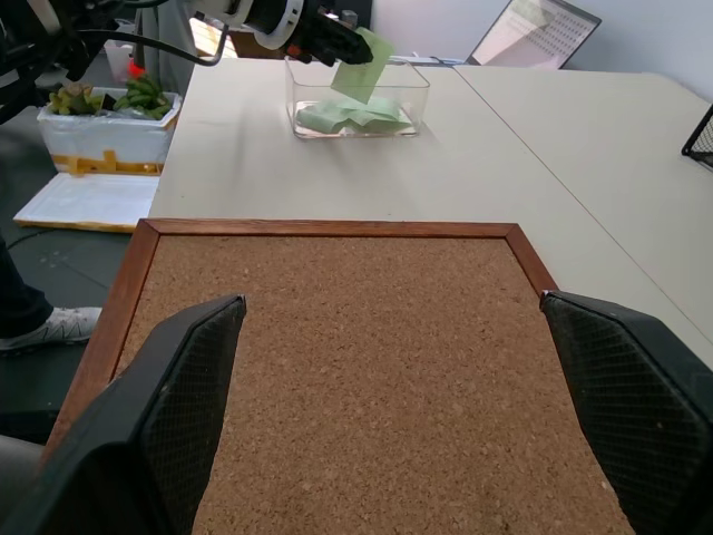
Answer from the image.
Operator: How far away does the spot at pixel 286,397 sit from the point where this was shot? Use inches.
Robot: 8.8 inches
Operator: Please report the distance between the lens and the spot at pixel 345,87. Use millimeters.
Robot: 477 millimeters
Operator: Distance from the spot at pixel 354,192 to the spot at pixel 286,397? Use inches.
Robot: 8.7 inches
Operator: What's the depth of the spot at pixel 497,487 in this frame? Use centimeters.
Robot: 19.9 centimeters
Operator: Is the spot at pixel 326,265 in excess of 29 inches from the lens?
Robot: no
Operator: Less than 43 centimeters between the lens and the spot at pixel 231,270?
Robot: yes
